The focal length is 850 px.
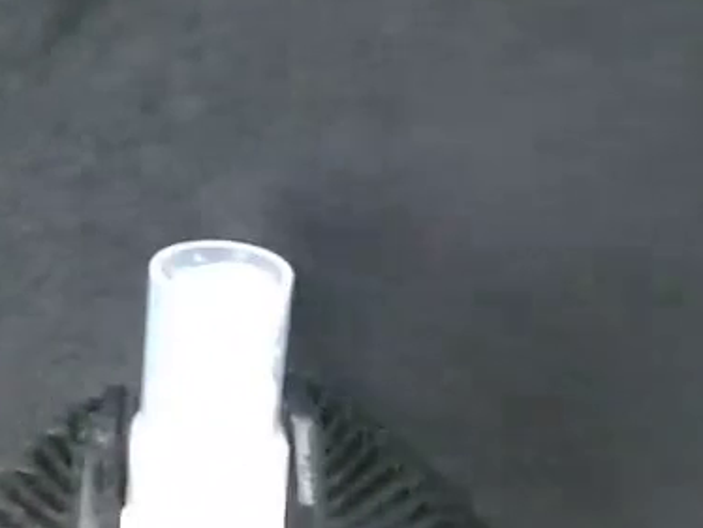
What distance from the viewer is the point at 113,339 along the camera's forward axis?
0.136 meters

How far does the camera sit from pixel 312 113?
0.126 metres

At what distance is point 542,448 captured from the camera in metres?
0.158

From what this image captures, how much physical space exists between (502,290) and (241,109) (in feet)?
0.172

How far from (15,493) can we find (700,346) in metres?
0.115

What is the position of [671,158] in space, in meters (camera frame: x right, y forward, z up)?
(0.048, 0.138, 0.016)

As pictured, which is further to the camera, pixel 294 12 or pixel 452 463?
pixel 452 463

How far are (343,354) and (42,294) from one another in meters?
0.051

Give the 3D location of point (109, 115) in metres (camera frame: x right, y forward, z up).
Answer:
(-0.035, 0.122, 0.022)

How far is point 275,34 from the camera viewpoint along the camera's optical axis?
0.121 m

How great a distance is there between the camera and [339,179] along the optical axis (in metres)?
0.131

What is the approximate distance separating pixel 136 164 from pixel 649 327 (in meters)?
0.090

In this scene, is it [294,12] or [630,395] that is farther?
[630,395]

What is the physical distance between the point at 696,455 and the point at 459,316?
5.5 centimetres

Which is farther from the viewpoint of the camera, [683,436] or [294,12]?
[683,436]

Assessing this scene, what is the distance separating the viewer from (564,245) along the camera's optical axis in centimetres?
14.2

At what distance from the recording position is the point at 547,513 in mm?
164

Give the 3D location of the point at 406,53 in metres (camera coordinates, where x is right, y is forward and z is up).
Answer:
(0.008, 0.125, 0.030)

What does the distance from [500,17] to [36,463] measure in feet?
0.288

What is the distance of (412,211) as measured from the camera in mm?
135

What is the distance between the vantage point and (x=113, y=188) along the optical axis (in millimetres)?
126
